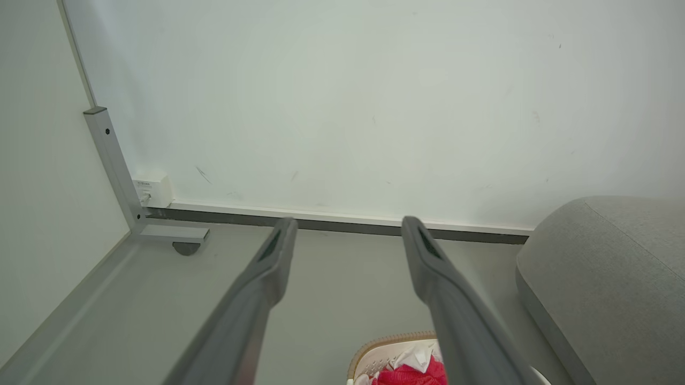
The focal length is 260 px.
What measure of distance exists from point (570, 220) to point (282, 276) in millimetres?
683

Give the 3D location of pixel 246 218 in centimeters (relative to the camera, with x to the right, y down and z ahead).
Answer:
(-31.1, 4.9, 83.7)

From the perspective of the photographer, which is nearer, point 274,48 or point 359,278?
point 274,48

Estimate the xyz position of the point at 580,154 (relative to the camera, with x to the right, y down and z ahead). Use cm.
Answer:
(69.7, -14.5, 74.4)

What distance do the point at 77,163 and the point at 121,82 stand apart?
0.254m

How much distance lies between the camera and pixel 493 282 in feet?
2.524

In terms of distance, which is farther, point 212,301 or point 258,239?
point 258,239

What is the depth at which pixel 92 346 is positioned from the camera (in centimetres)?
49.4

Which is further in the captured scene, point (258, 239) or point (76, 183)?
point (258, 239)

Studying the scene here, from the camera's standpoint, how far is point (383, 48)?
593 mm

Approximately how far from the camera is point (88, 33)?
55.6 centimetres

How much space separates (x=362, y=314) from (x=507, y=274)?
49.7 cm

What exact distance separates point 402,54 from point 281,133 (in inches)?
14.01

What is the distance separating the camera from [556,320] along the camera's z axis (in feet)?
1.759

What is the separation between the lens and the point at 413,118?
683 mm

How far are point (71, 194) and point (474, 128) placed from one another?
923 mm

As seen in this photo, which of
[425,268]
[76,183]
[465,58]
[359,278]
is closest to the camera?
[425,268]

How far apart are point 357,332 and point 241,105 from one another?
0.618 m

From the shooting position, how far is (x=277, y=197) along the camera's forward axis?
0.806m

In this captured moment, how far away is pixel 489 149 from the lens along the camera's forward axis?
2.401 ft

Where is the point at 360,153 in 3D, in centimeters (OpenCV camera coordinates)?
(4.8, -14.0, 73.4)

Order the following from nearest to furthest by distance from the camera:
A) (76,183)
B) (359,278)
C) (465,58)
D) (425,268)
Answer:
1. (425,268)
2. (76,183)
3. (465,58)
4. (359,278)

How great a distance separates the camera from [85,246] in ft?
1.710
